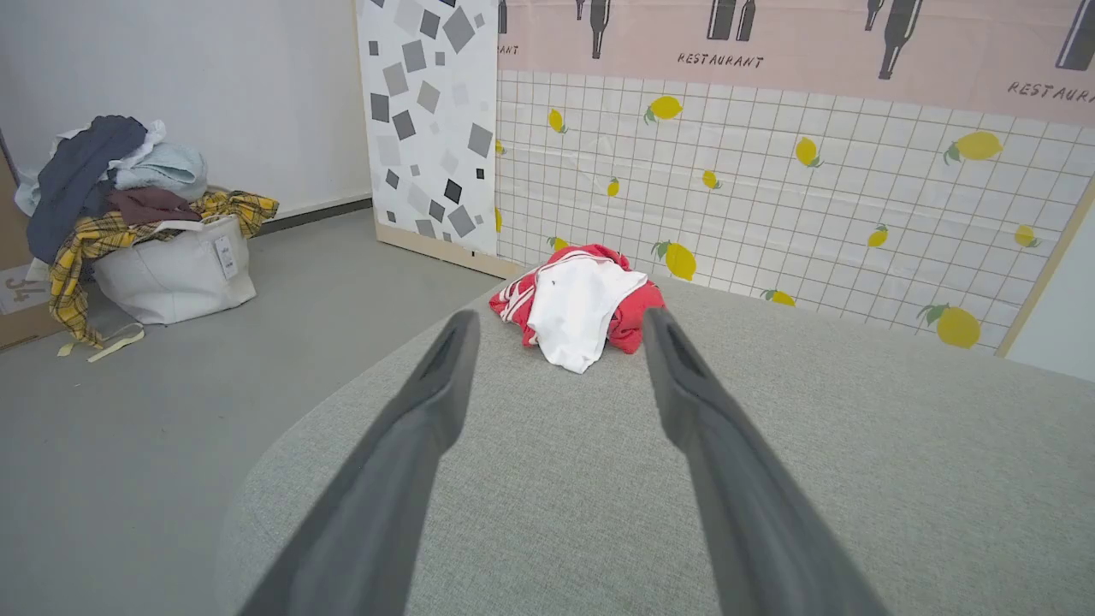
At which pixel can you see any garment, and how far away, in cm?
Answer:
[581, 303], 39.4 cm
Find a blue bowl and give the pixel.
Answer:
I can't find the blue bowl in this picture.
